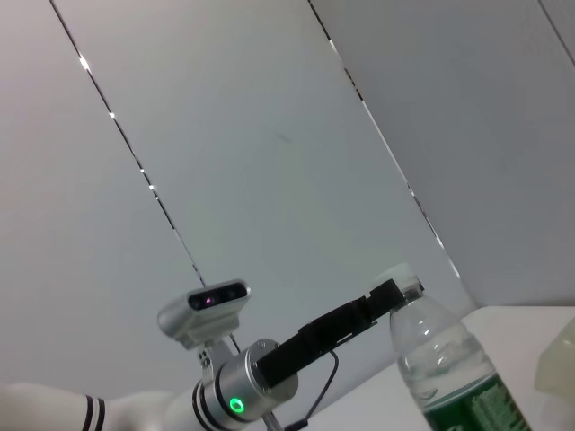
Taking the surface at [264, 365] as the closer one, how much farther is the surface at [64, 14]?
0.460 m
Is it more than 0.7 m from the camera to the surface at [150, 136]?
yes
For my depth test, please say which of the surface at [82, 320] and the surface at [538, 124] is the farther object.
the surface at [82, 320]
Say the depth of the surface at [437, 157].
0.878 m
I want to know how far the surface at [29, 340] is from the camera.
0.798 m
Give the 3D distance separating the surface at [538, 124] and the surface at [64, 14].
0.730 m
